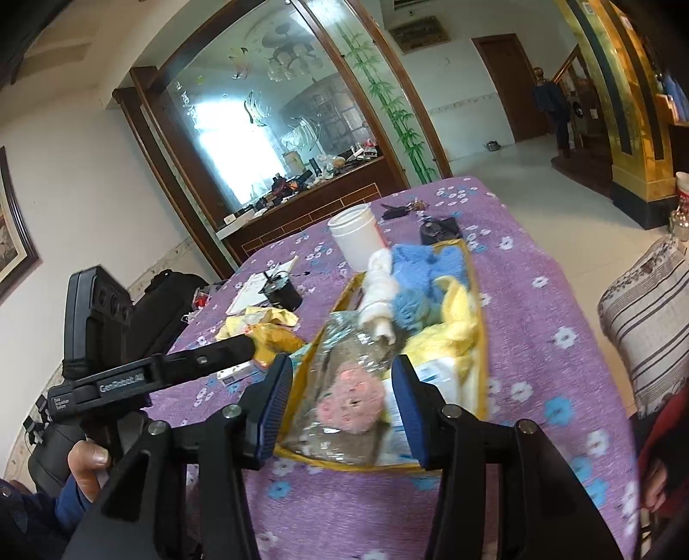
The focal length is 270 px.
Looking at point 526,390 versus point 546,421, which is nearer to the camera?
point 546,421

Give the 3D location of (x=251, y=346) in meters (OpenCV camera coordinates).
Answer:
(-0.061, 0.038, 0.171)

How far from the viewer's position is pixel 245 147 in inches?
58.96

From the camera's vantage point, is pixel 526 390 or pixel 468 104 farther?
pixel 468 104

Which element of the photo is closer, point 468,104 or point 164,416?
point 164,416

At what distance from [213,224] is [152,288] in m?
0.627

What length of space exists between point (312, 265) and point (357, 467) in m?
0.535

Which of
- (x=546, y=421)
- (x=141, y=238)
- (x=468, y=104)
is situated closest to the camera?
(x=546, y=421)

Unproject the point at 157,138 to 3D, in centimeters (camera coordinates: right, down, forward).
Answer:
(-138.8, -115.9, 140.1)

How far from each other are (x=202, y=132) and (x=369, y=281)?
1.894m

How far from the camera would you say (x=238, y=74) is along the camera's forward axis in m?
1.159

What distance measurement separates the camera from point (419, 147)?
4.217 feet

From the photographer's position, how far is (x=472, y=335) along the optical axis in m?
0.202

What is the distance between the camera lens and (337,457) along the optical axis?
185 mm

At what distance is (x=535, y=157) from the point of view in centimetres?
249.2

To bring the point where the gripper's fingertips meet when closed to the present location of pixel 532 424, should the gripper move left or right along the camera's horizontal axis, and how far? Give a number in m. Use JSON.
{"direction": "right", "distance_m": 0.061}

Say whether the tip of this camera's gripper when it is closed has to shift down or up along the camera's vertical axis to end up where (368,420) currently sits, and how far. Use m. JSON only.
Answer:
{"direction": "down", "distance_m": 0.062}

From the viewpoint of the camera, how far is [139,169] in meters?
1.525

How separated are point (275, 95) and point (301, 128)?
283 millimetres

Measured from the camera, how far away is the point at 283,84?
1.189 meters

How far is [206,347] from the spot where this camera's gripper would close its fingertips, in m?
0.092

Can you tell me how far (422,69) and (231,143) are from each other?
3.695m

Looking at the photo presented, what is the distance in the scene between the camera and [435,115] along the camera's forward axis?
3.475 meters

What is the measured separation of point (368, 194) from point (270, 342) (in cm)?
117.8

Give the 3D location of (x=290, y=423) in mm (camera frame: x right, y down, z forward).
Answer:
(-51, 132, 240)

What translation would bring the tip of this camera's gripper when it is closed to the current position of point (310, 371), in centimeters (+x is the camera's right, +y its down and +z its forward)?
(-3.4, 4.9, 14.3)

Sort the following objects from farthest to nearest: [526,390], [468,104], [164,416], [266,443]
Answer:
1. [468,104]
2. [164,416]
3. [526,390]
4. [266,443]
